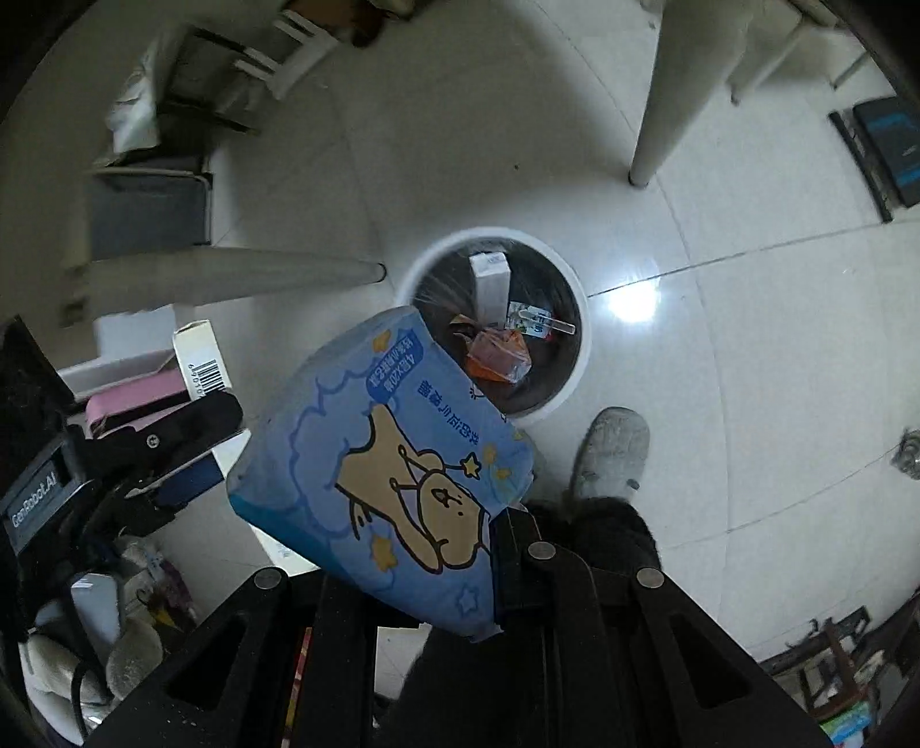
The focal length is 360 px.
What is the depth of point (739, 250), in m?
0.478
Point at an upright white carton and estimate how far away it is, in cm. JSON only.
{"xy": [490, 285], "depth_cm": 46.0}
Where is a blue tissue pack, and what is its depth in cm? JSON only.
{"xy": [391, 461], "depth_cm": 7.3}
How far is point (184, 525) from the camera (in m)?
1.449
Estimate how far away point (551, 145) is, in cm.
55.2
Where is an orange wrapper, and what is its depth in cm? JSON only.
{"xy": [498, 357], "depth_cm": 53.1}
